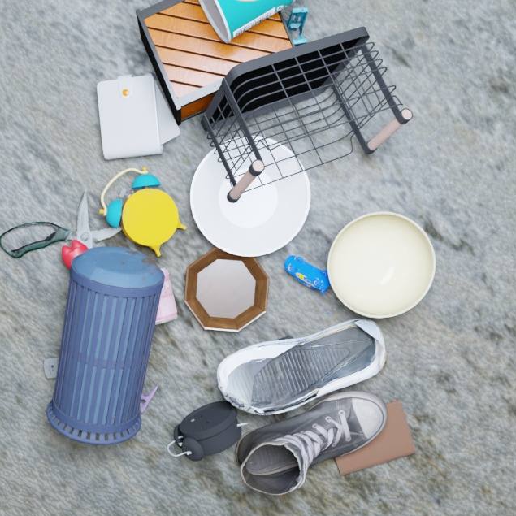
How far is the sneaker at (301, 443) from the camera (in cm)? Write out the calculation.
Edge pixels: (240, 474), (386, 408)
Real span parallel to the image plane ≈ 23.2 cm
Span in pixels = √((386 - 240)² + (474 - 408)²) = 160 px
Focal length ≈ 750 px
Distance = focal length × real span / span in pixels = 750 × 23.2 / 160 = 108.8 cm
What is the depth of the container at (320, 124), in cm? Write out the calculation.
Edge pixels: (215, 150), (395, 87)
Real span parallel to the image plane ≈ 25.4 cm
Span in pixels = √((395 - 215)² + (150 - 87)²) = 191 px
Distance = focal length × real span / span in pixels = 750 × 25.4 / 191 = 99.7 cm
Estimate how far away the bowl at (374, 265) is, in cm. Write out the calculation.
Edge pixels: (326, 264), (436, 264)
Real span parallel to the image plane ≈ 15.9 cm
Span in pixels = 436 - 326 = 110 px
Distance = focal length × real span / span in pixels = 750 × 15.9 / 110 = 108.4 cm
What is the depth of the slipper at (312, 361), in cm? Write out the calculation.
Edge pixels: (220, 391), (386, 350)
Real span parallel to the image plane ≈ 25.5 cm
Span in pixels = √((386 - 220)² + (391 - 350)²) = 171 px
Distance = focal length × real span / span in pixels = 750 × 25.5 / 171 = 111.8 cm
